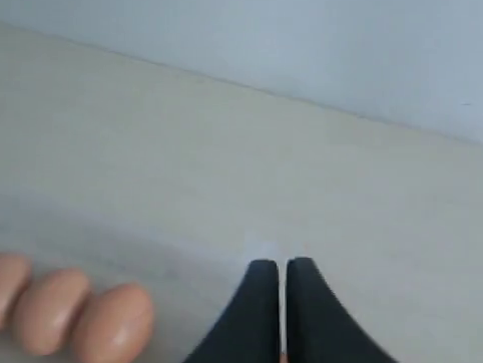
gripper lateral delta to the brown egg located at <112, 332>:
9.4 centimetres to the left
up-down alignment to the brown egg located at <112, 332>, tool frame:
12.2 centimetres down
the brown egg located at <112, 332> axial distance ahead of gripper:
13.6 centimetres
